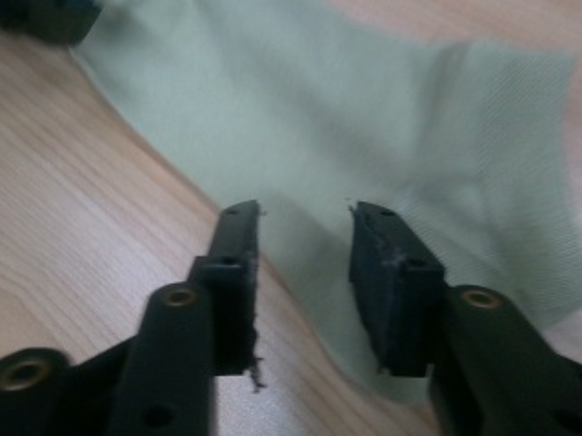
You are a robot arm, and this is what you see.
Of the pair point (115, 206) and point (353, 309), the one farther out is point (115, 206).
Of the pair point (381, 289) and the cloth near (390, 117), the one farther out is the cloth near (390, 117).
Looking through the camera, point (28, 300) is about 0.136 m away.
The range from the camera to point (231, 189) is 0.133 m.
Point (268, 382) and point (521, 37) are 0.138 m apart.
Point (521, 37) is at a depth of 0.134 m.
